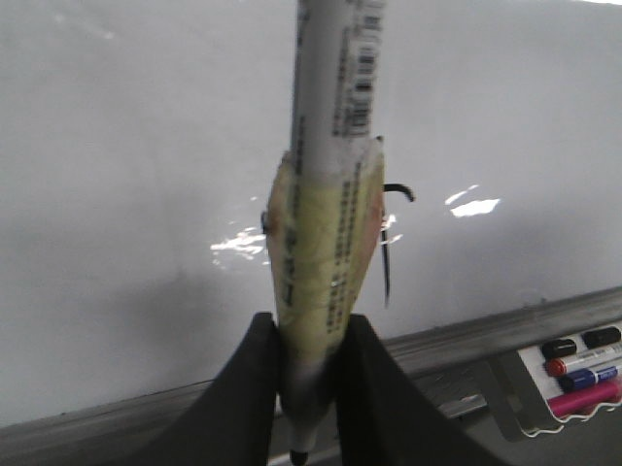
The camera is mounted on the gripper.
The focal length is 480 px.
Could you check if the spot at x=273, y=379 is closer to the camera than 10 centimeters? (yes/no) yes
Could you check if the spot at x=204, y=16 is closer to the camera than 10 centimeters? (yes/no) no
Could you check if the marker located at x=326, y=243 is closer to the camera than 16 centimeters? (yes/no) yes
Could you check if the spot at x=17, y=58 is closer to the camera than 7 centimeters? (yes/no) no
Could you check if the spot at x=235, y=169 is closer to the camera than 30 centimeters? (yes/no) yes
